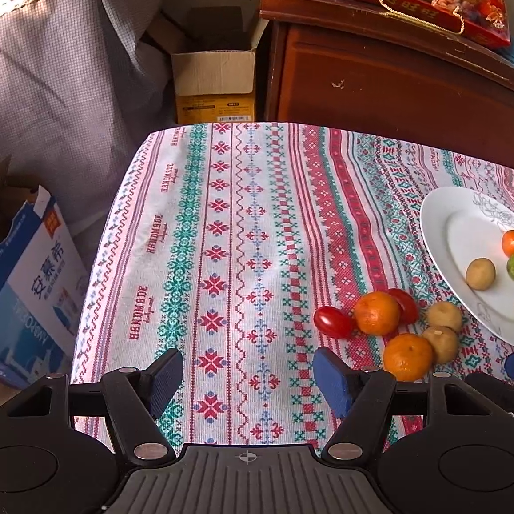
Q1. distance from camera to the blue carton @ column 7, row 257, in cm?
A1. Approx. 32.5 cm

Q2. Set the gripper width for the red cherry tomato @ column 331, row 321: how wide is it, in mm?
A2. Approx. 18 mm

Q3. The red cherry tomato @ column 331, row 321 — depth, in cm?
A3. Approx. 21.1 cm

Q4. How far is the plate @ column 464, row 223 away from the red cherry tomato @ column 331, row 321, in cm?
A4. Approx. 21.3 cm

